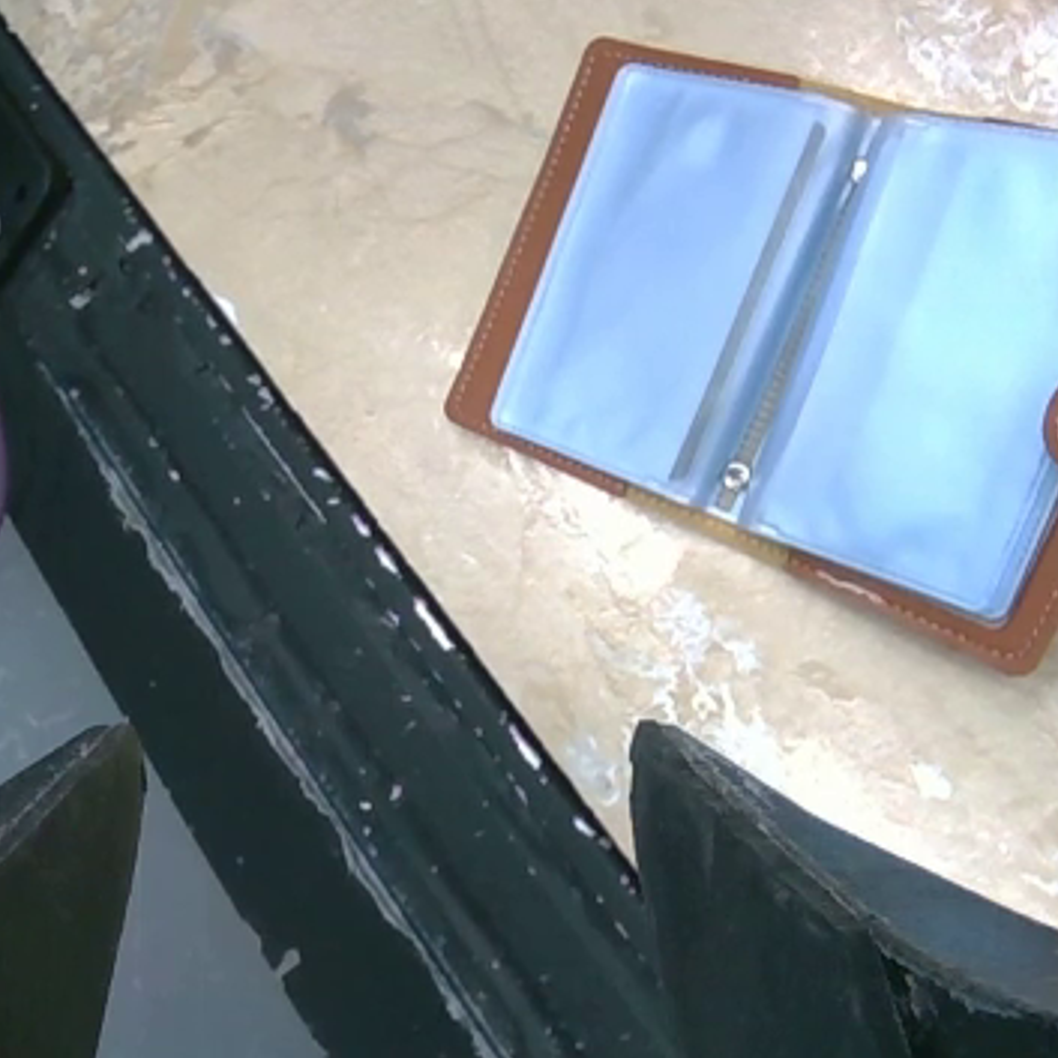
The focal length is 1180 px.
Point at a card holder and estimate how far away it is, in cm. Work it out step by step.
Location: (834, 313)
Edges: (792, 568), (970, 120)
Span in the image = √((970 - 792)² + (568 - 120)²) = 482 px
Real span ≈ 9.9 cm
Depth = focal length · real span / span in the image = 1180 · 9.9 / 482 = 24.2 cm
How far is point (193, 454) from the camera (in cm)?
37.2
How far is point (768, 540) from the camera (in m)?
0.268
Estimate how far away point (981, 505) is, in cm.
23.7
